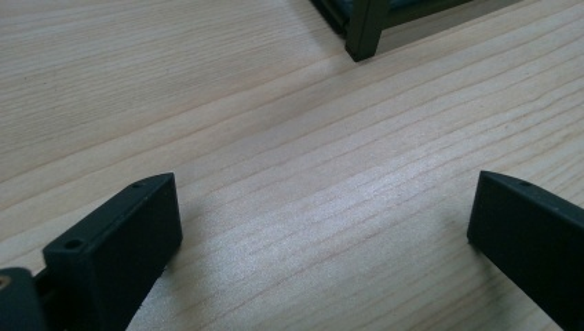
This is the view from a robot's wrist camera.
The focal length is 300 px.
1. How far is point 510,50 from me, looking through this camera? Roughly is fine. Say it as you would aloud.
ten centimetres
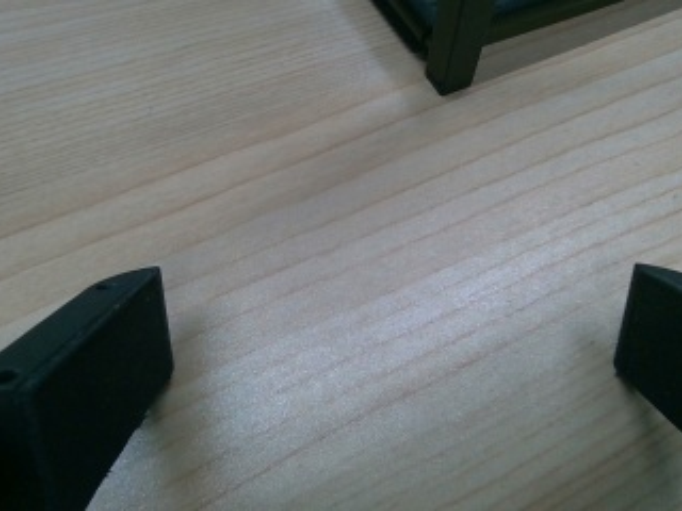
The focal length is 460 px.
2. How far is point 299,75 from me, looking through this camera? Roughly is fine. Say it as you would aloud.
ten centimetres
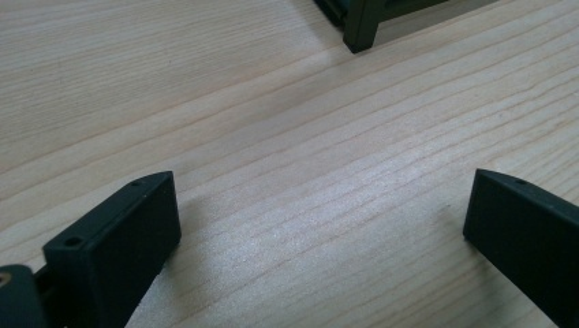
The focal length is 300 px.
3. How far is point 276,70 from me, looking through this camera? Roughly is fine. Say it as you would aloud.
ten centimetres
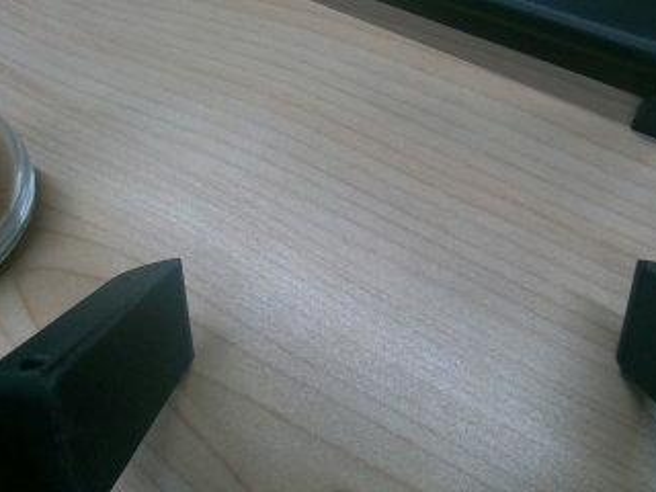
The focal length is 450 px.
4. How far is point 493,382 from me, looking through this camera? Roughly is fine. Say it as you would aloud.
seven centimetres
